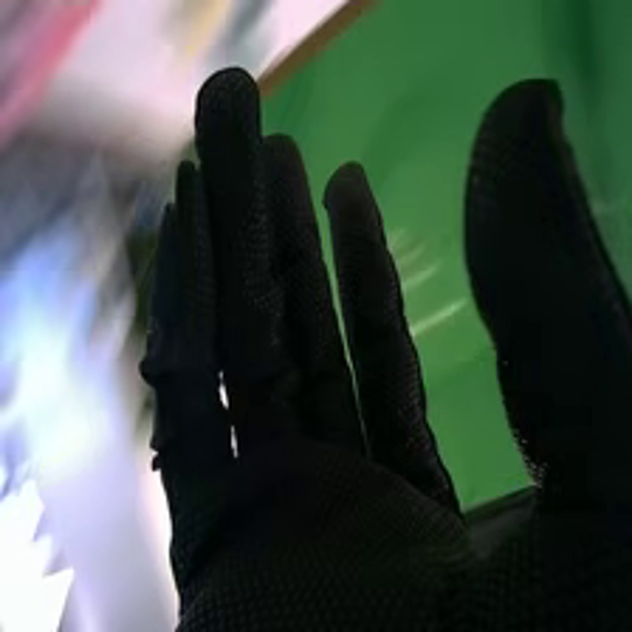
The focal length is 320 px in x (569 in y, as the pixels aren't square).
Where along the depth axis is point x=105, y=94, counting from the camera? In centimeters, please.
I'd say 28.6 centimeters.
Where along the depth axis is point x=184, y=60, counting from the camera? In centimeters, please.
I'd say 31.2 centimeters.
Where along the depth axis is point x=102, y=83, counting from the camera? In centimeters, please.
I'd say 27.6 centimeters.
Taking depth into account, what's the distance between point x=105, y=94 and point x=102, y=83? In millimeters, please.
Straight line: 10 millimeters.
